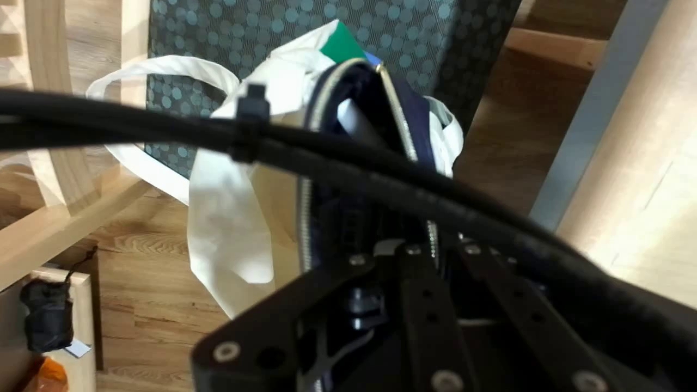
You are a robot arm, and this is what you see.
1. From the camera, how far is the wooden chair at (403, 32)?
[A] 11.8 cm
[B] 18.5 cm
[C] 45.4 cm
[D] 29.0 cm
[C]
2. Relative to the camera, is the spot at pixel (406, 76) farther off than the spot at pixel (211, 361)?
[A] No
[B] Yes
[B]
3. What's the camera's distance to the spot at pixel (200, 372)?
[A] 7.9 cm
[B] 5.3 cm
[A]
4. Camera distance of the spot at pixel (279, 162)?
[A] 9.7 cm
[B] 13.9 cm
[A]
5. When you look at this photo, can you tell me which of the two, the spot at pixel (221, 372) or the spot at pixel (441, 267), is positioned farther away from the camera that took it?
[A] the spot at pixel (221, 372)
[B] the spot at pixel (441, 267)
[B]
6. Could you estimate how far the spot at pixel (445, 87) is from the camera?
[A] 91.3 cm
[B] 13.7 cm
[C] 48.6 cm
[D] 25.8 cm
[C]
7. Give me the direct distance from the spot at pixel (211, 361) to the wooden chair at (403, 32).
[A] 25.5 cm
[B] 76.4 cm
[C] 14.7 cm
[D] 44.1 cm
[D]
